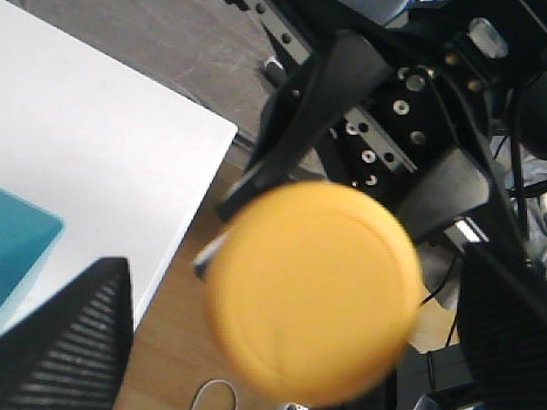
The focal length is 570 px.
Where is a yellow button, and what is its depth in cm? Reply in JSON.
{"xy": [315, 288], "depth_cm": 9.4}
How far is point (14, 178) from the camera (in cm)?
75.1
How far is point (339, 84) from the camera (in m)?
0.18
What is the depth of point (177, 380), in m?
1.55
